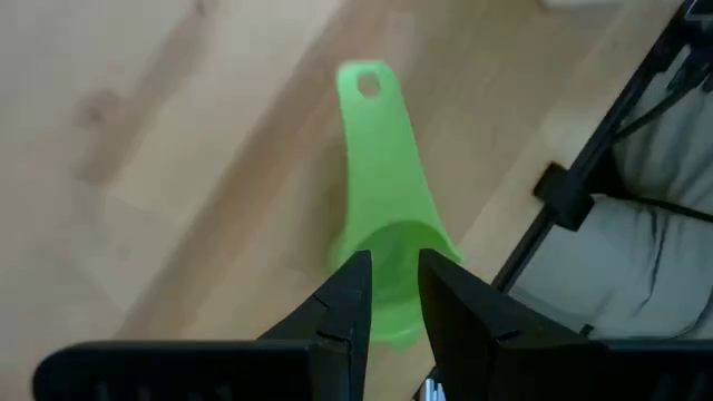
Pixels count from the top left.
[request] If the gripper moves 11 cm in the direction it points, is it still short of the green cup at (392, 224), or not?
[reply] no
